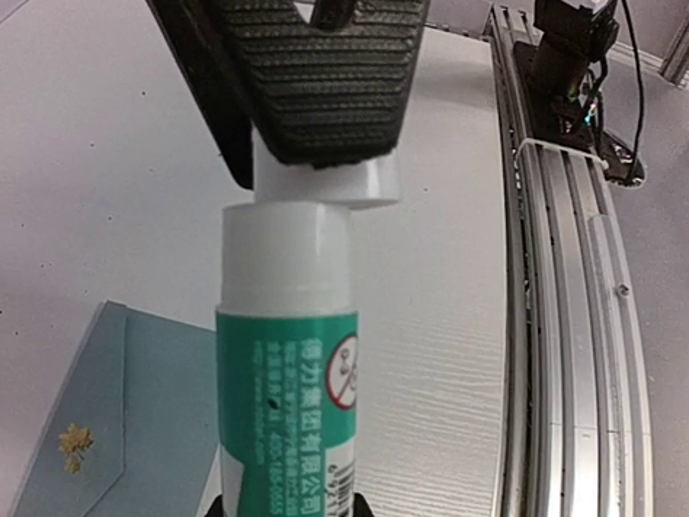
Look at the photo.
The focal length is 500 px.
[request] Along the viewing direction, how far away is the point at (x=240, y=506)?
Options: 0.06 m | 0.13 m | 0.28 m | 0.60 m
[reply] 0.06 m
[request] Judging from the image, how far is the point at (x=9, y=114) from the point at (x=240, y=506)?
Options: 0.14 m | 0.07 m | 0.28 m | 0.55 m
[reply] 0.55 m
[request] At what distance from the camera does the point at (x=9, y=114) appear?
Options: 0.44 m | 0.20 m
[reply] 0.44 m
